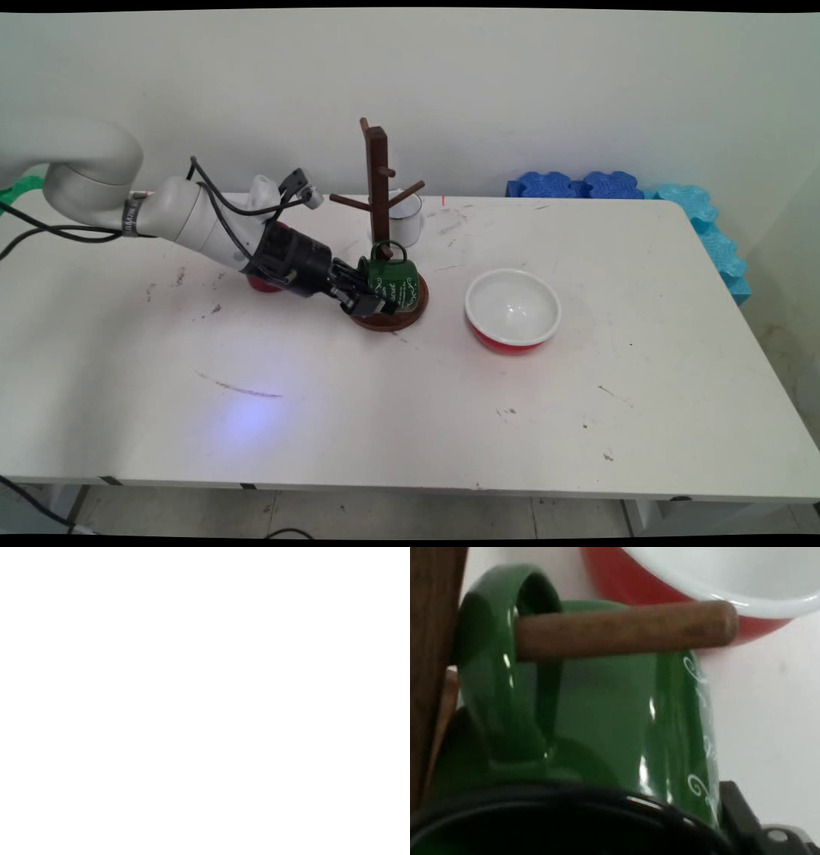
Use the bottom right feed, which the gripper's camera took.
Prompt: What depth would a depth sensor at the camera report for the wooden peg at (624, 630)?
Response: About 5.7 inches.

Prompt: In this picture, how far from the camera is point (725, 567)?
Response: About 15.4 inches.

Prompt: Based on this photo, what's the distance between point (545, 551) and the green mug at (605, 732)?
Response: About 8.8 inches.

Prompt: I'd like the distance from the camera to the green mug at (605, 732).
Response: About 6.0 inches.

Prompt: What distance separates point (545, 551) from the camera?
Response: About 14.0 inches.

